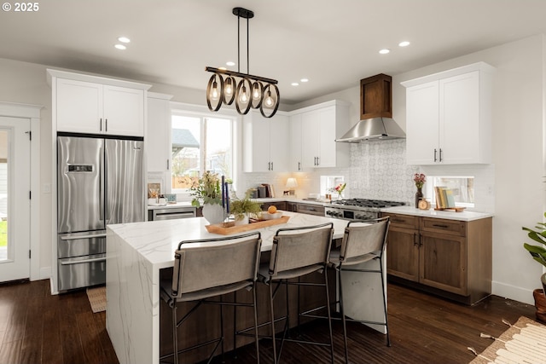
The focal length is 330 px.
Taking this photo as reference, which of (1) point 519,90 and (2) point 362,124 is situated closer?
(1) point 519,90

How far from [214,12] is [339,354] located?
2.98 meters

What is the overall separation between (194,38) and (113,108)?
150 cm

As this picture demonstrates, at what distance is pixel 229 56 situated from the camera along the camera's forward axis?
397 centimetres

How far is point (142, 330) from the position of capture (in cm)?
183

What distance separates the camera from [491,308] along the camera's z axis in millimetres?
3346

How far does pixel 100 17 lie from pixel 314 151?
145 inches

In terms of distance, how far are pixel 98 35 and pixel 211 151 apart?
2698mm

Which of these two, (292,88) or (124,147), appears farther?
(292,88)

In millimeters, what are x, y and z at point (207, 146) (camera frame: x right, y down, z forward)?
(-1135, -623, 5730)

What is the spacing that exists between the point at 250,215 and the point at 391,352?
160 cm

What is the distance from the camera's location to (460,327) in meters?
2.91

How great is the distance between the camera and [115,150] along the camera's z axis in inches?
161

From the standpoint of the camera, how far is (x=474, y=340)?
2682mm

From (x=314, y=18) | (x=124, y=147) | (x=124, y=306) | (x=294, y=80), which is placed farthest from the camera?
(x=294, y=80)

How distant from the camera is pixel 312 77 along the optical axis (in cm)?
485

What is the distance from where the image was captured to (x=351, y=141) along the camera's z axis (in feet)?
16.4

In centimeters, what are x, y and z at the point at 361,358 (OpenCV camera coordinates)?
(64, 129, 240)

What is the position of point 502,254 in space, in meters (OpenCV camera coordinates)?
(2.54, 0.80, 3.65)

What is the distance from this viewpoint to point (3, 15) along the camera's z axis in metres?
2.95

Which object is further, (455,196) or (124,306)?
(455,196)

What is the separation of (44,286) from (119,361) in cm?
238

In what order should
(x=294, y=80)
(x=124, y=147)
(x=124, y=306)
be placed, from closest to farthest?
(x=124, y=306) → (x=124, y=147) → (x=294, y=80)
